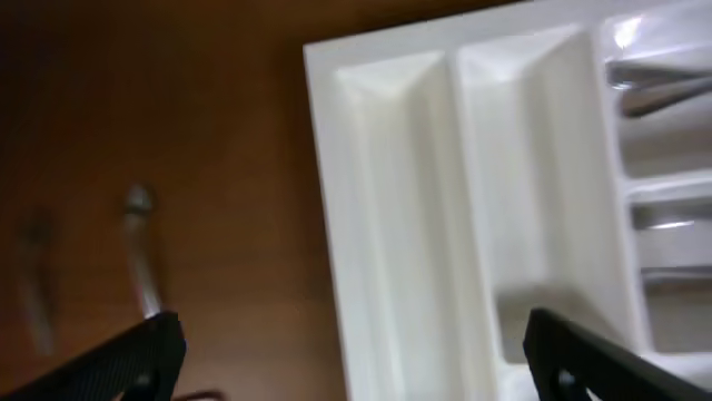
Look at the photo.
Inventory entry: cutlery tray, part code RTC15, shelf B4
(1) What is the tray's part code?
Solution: RTC15
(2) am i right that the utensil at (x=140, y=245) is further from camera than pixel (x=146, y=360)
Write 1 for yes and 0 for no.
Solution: 1
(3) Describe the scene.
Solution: A white tray with several compartments sits on a dark brown wooden surface, with some shiny metal items in its right-hand compartments. Two blurry utensils lie on the surface to the left. Black gripper fingers show at the bottom edge of the view.
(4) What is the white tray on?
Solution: A brown wooden surface
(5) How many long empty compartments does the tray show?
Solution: There are two long empty compartments.
